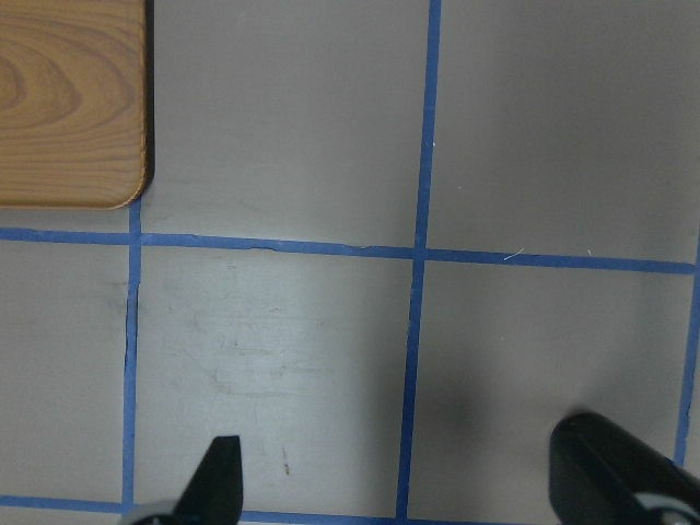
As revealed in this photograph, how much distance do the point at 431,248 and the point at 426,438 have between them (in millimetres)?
165

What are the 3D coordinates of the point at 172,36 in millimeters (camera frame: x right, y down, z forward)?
(-151, -185, 416)

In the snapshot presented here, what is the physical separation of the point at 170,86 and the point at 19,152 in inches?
5.42

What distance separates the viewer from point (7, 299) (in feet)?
1.415

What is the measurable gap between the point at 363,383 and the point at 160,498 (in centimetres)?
20.6

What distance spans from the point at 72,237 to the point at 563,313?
423mm

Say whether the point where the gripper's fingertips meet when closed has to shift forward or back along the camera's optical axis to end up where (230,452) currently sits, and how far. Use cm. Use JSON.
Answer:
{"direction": "back", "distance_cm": 2.5}

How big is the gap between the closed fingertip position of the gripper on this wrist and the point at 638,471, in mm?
270

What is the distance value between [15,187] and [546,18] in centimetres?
46.3

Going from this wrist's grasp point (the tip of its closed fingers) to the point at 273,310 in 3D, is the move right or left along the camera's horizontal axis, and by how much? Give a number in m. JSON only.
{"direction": "left", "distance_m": 0.081}

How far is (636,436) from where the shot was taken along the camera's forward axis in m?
0.440

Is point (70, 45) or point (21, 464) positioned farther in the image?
point (21, 464)

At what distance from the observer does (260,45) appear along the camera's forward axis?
417mm

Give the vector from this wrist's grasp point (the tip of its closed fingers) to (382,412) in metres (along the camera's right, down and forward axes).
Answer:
(0.012, 0.073, 0.278)

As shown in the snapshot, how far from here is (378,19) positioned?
0.416m

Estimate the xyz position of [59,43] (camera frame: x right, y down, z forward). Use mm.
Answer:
(-243, -180, 414)

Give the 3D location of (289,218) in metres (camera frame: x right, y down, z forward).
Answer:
(-0.055, -0.036, 0.427)

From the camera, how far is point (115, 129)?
16.48 inches

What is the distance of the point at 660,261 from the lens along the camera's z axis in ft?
1.412

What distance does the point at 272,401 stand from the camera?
438 millimetres

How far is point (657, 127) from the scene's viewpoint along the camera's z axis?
0.422m

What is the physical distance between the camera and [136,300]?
1.416 ft

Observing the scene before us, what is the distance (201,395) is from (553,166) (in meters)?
0.358
